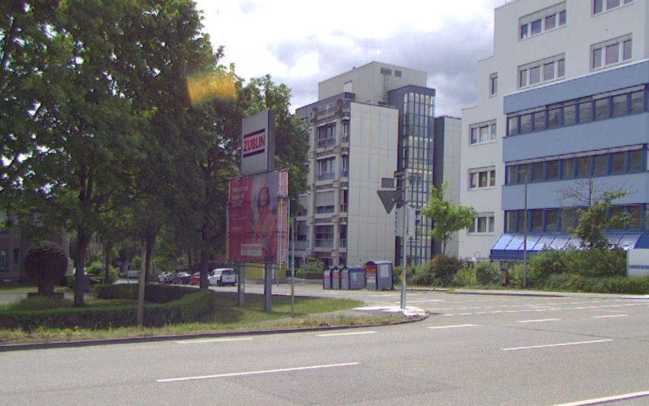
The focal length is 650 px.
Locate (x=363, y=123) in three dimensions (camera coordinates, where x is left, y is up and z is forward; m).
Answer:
(-4.01, 7.99, 69.74)

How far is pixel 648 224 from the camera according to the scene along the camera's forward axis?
44006 millimetres

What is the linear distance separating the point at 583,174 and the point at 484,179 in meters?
9.90

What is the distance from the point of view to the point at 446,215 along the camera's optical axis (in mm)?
45467

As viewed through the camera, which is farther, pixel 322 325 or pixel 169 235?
pixel 169 235

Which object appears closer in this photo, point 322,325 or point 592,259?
point 322,325

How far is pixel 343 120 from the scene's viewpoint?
2758 inches

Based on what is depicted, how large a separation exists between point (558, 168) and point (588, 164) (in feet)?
8.53

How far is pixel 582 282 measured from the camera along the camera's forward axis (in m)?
34.7

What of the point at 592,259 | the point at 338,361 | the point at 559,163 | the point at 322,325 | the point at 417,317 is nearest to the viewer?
the point at 338,361

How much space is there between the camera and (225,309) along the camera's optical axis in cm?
2107

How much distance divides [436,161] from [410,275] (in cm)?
3211

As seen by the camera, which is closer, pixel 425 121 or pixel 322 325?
pixel 322 325

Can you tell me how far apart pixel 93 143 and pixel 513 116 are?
41.0 m

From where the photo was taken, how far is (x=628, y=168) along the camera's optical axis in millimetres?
44057

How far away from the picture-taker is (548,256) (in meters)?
37.7

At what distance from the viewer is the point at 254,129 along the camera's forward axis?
23.3 meters

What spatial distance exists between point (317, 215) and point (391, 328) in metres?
58.6

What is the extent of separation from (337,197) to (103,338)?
191 feet

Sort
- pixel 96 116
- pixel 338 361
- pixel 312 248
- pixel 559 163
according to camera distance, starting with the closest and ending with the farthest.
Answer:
pixel 338 361, pixel 96 116, pixel 559 163, pixel 312 248

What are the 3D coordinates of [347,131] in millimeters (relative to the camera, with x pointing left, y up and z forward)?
(-2288, 7131, 68746)

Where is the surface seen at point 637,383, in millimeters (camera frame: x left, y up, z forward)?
(-3611, -2022, 7764)

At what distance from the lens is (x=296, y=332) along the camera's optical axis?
12.4m
